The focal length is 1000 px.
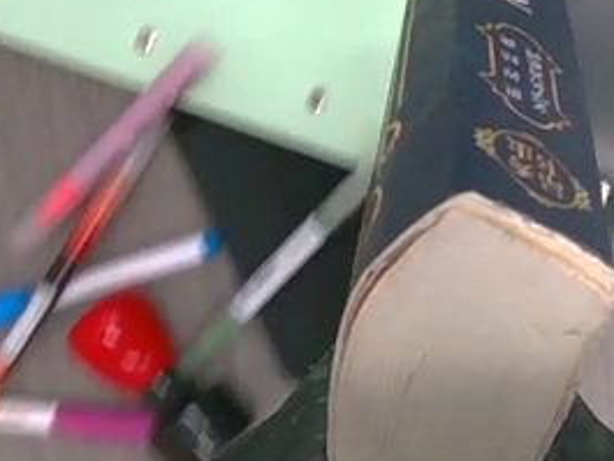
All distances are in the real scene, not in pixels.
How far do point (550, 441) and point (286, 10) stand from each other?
12.85 inches

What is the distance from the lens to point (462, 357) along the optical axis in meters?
0.087

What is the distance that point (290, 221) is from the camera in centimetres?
40.9

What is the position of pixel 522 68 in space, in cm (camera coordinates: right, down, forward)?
(2.3, -1.7, 10.4)

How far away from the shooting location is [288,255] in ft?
1.306

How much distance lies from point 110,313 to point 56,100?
9.3cm

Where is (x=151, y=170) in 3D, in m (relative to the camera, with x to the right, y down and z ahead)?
(-0.062, -0.025, 0.425)

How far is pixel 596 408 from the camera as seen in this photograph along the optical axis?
0.106 m

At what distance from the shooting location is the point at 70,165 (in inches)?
16.97

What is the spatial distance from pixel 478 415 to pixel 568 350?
1.0 centimetres

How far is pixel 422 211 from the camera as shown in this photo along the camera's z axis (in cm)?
8.5

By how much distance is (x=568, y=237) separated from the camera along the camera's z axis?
83 millimetres

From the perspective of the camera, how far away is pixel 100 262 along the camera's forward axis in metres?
0.432

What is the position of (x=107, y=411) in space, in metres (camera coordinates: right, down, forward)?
(-0.081, 0.075, 0.432)

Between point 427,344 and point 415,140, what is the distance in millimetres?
21

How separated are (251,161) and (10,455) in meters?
0.165

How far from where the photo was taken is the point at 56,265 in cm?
42.0
